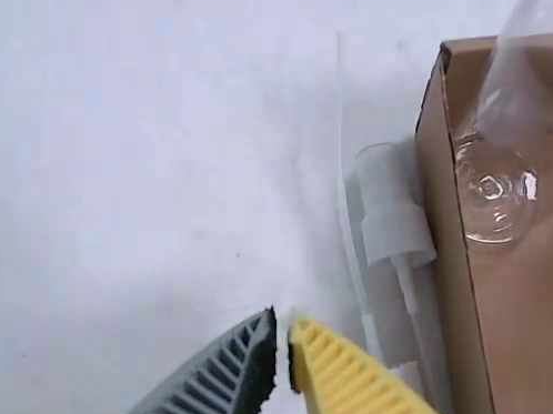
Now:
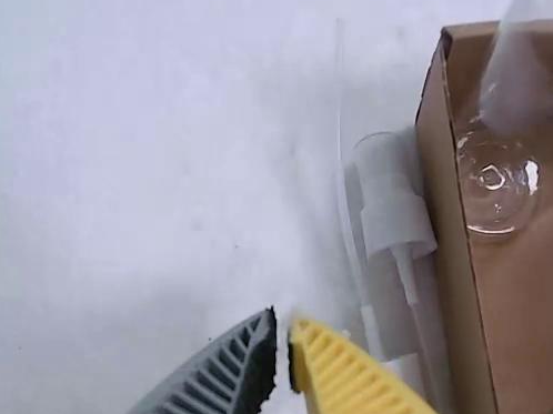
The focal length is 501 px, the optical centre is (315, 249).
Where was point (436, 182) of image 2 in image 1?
[436, 192]
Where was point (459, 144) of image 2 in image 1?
[458, 156]
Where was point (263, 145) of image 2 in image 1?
[266, 155]
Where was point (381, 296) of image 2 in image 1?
[381, 304]
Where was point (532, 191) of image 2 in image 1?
[530, 201]
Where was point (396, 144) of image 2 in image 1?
[397, 155]
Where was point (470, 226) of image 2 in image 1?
[469, 236]
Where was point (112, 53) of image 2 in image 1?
[118, 65]
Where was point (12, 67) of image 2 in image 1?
[19, 77]
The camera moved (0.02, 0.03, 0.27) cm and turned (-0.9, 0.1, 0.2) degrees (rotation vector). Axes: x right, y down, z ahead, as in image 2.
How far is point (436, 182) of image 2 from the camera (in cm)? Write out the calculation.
In image 1: (436, 192)
Lens distortion: small
Corrected for the turn = (436, 192) rotated by (0.9, -0.1, -0.2) degrees = (435, 184)
Parallax in y = 184 - 182 = 2 px, too small to triangulate
Depth ≈ 15.9 cm
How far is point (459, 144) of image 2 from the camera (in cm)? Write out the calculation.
In image 1: (458, 156)
Lens distortion: small
Corrected for the turn = (458, 156) rotated by (0.9, -0.1, -0.2) degrees = (457, 147)
Parallax in y = 147 - 144 = 3 px, too small to triangulate
Depth ≈ 18.4 cm
